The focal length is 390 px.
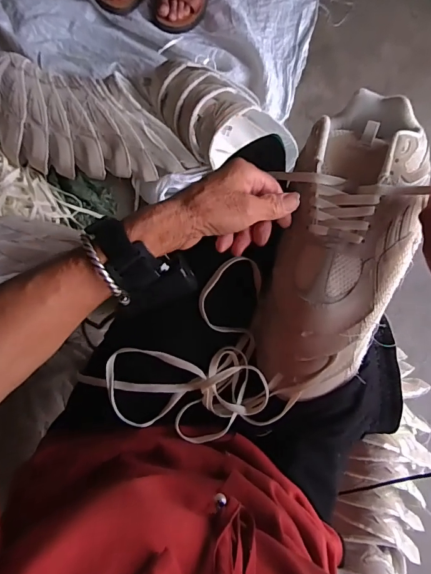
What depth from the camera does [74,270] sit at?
0.284 meters

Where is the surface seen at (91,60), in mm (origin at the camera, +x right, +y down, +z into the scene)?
(-328, -604, 1074)

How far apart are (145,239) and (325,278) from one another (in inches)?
6.50

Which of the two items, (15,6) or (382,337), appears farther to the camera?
(15,6)

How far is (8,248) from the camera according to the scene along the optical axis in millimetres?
635

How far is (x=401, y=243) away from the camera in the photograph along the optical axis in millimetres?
387

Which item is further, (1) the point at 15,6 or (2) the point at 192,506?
(1) the point at 15,6

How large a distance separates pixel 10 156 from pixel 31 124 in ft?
0.289

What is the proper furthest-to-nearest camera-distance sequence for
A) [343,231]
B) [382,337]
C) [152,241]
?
[382,337] → [343,231] → [152,241]

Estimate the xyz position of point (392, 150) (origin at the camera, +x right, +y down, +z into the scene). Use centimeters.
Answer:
(16.1, -12.4, 34.9)

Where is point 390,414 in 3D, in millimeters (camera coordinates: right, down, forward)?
(213, 155, 455)

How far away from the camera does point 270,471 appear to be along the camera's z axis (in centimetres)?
40.2

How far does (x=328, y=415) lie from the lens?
16.26 inches

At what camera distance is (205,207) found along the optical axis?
300mm

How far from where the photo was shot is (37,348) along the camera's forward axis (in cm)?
28.7

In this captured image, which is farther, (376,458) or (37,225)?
(376,458)

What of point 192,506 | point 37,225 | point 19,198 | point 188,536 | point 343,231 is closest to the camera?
point 188,536

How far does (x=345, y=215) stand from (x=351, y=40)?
1016 mm

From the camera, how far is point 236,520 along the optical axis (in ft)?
0.944

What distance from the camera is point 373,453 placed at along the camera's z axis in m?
0.805

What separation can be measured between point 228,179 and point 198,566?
10.91 inches

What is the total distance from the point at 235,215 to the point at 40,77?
83.2 cm

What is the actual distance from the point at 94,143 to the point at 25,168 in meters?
0.182
